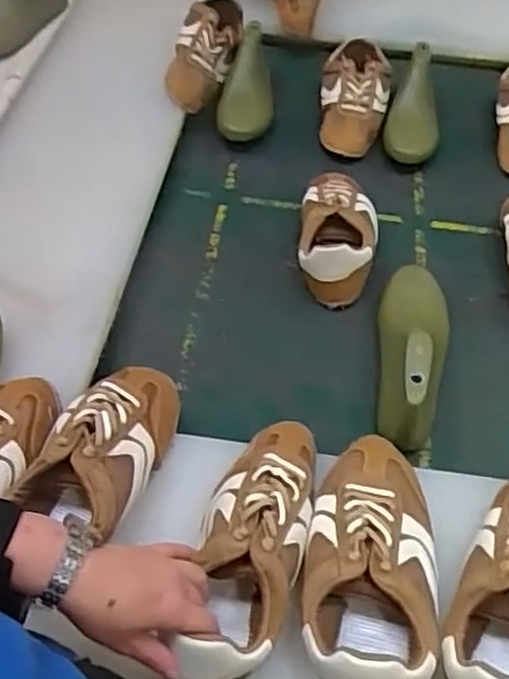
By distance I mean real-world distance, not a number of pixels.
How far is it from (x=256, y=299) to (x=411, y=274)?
19.1cm

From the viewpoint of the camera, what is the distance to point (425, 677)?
48.8 cm

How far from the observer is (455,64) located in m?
1.228

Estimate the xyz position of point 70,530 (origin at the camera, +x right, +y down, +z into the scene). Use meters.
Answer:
(-0.124, 0.128, 0.469)

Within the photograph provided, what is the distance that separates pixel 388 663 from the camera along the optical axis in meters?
0.474

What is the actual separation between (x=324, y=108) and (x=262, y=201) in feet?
0.707

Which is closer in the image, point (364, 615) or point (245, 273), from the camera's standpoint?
point (364, 615)

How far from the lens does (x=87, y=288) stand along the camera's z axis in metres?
0.796

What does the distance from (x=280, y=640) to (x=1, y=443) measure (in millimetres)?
293

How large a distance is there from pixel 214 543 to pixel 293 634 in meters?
0.094

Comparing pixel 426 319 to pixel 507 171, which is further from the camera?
pixel 507 171

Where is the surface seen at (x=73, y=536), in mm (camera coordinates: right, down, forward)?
(-121, 132, 464)

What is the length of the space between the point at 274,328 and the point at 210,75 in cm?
45.2

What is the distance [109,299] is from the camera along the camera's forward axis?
791mm

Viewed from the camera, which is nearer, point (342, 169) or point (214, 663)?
point (214, 663)

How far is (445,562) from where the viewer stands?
0.597 meters

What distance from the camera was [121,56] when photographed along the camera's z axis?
1059 mm

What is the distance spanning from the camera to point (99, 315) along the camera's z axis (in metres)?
0.782

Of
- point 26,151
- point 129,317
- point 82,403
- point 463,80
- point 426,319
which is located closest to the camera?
point 82,403

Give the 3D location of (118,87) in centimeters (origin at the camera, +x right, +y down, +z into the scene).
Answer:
(-19.8, -36.7, 104.0)

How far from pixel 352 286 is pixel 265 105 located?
13.96 inches

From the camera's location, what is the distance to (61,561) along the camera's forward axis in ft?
1.453

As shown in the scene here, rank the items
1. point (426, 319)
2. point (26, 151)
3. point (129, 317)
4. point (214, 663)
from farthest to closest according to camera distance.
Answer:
point (26, 151) → point (129, 317) → point (426, 319) → point (214, 663)
